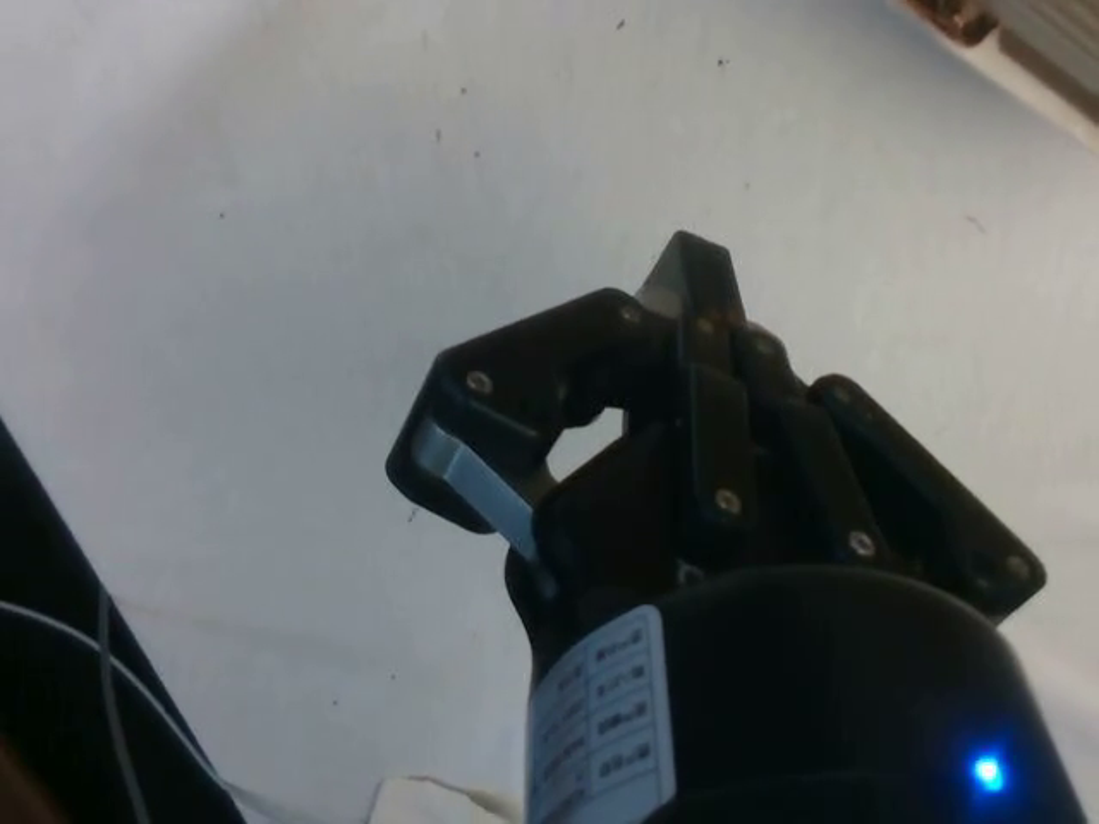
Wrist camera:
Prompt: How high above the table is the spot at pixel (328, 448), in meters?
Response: About 0.000 metres

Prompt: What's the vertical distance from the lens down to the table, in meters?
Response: About 0.440 metres

